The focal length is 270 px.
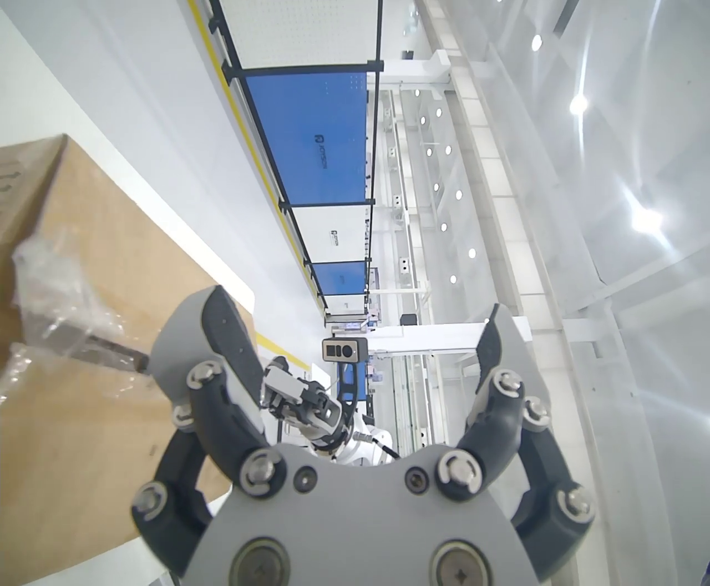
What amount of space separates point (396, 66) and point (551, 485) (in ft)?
26.294

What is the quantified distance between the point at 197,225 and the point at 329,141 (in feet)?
4.914

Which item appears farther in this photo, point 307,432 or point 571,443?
point 571,443

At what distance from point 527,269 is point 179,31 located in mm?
5359

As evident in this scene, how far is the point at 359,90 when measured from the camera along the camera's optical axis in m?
2.037

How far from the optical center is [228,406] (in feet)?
0.225

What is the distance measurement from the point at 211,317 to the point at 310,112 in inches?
103.06

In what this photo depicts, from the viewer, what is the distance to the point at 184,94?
1388 mm

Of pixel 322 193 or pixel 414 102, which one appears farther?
pixel 414 102

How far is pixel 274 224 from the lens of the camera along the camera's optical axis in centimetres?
290.2

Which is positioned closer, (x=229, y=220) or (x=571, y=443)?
(x=229, y=220)

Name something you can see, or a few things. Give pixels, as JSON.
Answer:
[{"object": "box", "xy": [83, 400]}]

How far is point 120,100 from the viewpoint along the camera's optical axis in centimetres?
98.3

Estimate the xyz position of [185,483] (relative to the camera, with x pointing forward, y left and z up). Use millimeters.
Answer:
(69, 49, -52)

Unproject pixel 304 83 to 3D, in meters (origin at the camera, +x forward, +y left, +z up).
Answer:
(1.970, 0.443, 1.607)

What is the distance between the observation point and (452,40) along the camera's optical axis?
6.013 meters

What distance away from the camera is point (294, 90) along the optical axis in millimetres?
2009

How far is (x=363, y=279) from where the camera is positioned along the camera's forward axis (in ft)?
16.480
